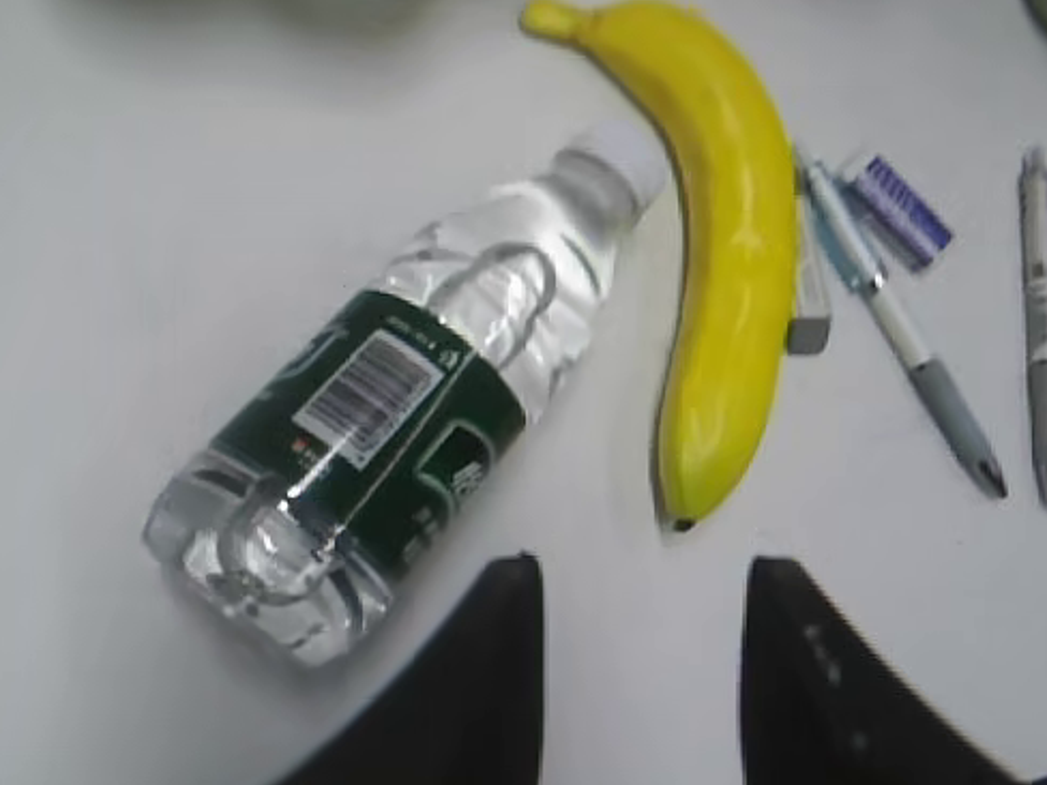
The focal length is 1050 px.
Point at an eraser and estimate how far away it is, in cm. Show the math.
Position in the image: (908, 228)
Endpoints: (849, 164), (937, 258)
Apparent size = √((937 − 849)² + (258 − 164)²) = 129 px
True size ≈ 4.9 cm
Distance from the camera = focal length × true size / apparent size = 1050 × 4.9 / 129 = 39.9 cm
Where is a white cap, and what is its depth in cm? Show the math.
Position in the image: (623, 144)
Endpoints: (591, 126), (665, 185)
Apparent size = √((665 − 591)² + (185 − 126)²) = 95 px
True size ≈ 3.3 cm
Distance from the camera = focal length × true size / apparent size = 1050 × 3.3 / 95 = 36.5 cm
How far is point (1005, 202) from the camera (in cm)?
43.9
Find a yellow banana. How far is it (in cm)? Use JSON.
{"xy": [674, 63], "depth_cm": 36.6}
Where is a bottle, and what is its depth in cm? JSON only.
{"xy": [312, 502], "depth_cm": 24.5}
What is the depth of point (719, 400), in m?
0.32
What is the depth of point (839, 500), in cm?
36.6
